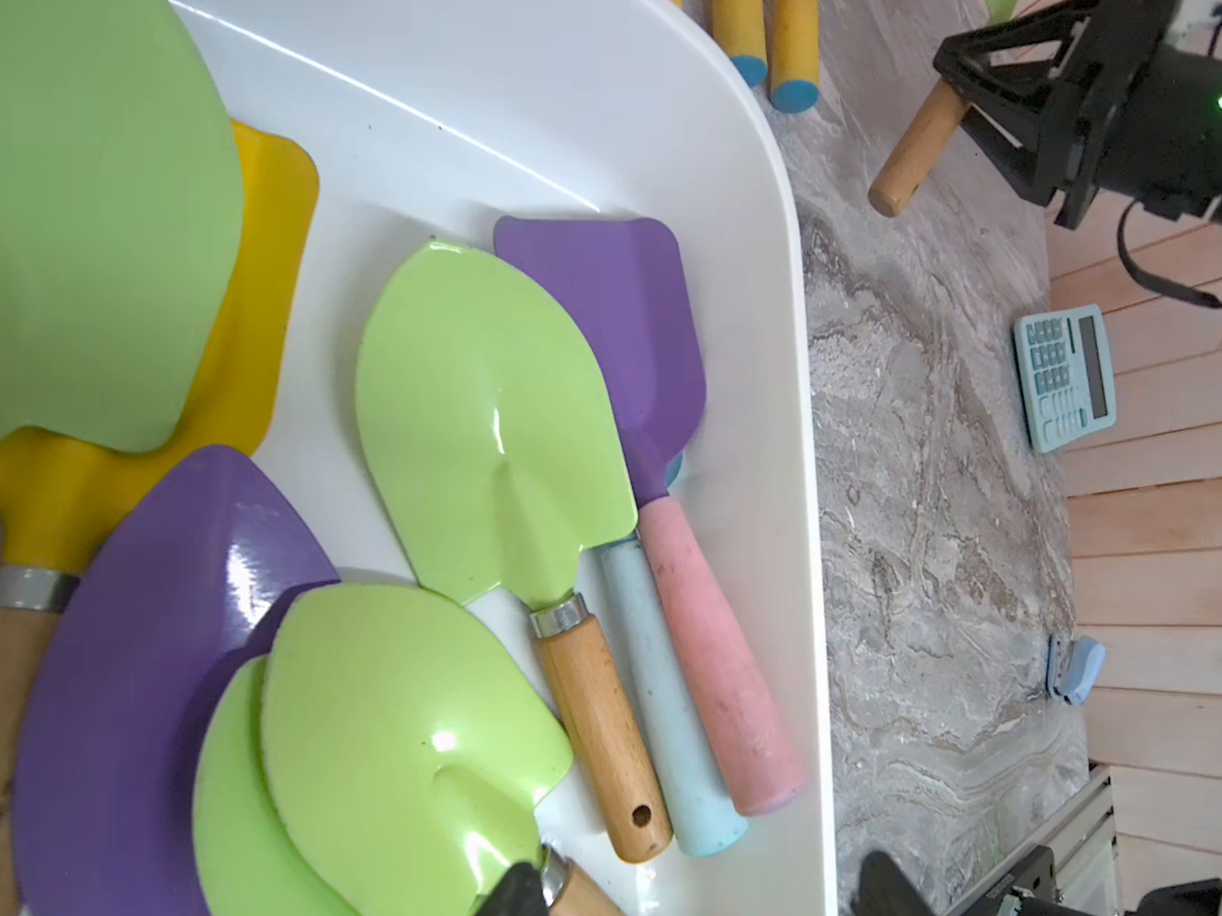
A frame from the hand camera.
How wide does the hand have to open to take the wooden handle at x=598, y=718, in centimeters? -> I'd say 2.2 centimeters.
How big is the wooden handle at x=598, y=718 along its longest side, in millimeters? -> Estimated 77 millimeters.
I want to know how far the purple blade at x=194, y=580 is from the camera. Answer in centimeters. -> About 13.4 centimeters.
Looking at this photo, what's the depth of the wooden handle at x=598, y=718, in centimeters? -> Around 19.9 centimeters.
